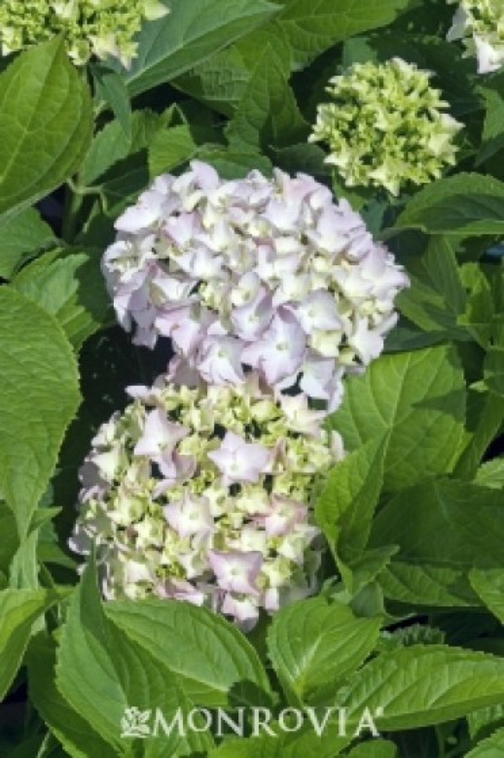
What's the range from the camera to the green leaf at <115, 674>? 87.7 cm
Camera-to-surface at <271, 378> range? 95.6 cm
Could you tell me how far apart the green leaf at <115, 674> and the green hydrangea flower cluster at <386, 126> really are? 33.0 cm
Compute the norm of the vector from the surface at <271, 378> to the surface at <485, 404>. 13.5 cm
